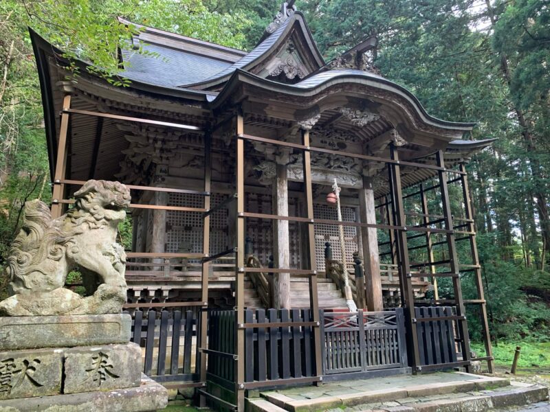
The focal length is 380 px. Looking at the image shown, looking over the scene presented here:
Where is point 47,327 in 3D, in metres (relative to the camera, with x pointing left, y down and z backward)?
(1.91, 1.02, -3.22)

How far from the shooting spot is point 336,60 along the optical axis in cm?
770

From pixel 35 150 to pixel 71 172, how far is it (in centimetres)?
602

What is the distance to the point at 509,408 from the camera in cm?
558

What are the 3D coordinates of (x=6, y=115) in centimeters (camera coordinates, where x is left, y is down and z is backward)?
(914, -308, -1303)

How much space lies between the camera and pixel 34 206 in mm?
3561

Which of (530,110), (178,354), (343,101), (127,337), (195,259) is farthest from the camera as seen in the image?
(530,110)

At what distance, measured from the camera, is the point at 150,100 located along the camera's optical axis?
683 centimetres

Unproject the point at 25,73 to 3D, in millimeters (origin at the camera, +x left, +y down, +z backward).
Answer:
(9110, -4837, -13992)

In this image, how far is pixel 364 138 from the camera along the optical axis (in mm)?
9219

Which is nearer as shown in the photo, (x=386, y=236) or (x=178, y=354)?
(x=178, y=354)

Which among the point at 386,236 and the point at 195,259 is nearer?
the point at 195,259

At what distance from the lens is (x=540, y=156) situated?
53.1 feet

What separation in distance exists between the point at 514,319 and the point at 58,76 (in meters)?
16.8

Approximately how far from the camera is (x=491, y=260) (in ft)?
47.4

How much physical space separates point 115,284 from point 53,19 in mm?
6039

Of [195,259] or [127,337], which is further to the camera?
[195,259]

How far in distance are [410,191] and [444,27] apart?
8.31m

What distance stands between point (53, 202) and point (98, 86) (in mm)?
2049

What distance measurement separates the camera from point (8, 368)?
9.70 feet

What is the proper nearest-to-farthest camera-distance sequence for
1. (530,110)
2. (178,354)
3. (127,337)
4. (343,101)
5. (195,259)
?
(127,337) < (178,354) < (343,101) < (195,259) < (530,110)

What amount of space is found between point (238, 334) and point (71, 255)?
2757mm

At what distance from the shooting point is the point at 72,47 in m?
7.88
